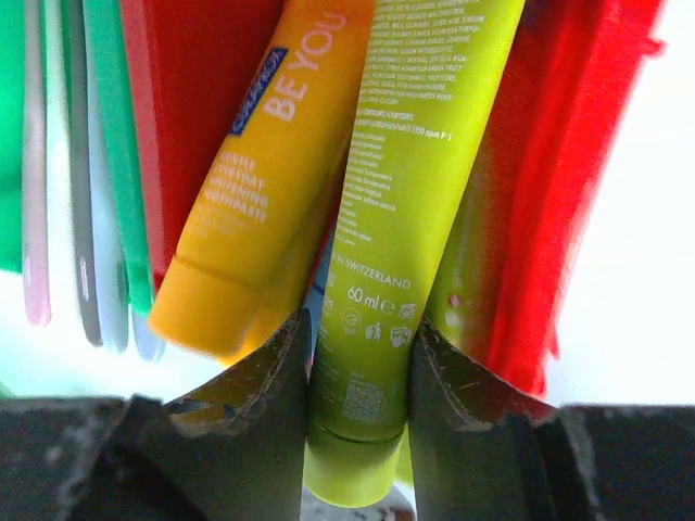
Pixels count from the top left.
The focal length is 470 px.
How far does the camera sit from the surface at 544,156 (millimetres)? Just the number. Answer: 110
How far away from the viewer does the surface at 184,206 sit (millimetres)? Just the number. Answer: 144
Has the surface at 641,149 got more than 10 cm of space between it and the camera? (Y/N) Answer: Y
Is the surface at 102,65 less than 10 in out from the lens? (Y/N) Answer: Y
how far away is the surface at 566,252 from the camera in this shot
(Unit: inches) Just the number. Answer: 4.2
